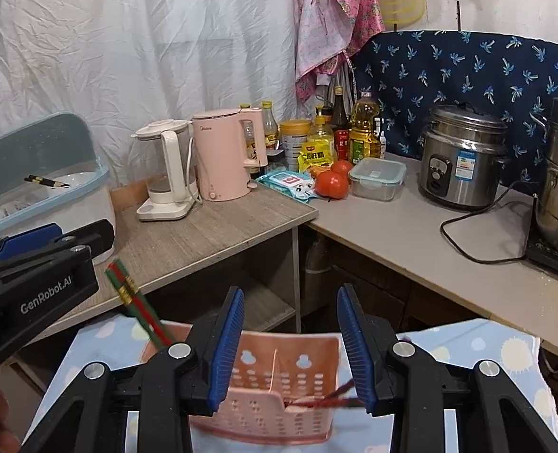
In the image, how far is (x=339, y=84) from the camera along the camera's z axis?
1.055 metres

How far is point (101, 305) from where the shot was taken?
43.5 cm

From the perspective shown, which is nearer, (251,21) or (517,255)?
(517,255)

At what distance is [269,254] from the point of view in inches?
34.70

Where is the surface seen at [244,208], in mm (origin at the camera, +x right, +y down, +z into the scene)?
(-86, -44, 727)

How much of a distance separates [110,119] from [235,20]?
1.652ft

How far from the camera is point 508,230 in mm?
593

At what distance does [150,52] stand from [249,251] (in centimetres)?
69.6

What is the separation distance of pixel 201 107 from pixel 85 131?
41.0 centimetres

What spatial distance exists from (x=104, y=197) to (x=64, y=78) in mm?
372

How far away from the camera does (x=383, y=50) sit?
0.949m

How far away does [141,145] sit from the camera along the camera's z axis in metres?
0.751

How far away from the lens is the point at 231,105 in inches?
35.56

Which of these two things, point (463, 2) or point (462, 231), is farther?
point (463, 2)

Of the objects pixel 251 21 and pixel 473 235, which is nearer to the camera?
pixel 473 235

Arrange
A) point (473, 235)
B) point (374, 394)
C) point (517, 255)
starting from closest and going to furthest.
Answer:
1. point (374, 394)
2. point (517, 255)
3. point (473, 235)

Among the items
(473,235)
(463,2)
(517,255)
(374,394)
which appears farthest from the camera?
(463,2)

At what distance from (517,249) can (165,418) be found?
746 mm

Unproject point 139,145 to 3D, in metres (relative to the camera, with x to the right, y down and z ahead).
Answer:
(-0.397, -0.227, 0.747)

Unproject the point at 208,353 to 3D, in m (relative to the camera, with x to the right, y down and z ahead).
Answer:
(-0.021, 0.038, 0.081)

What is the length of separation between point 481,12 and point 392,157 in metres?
0.729

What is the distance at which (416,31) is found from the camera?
0.796 metres

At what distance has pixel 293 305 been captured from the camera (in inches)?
34.66
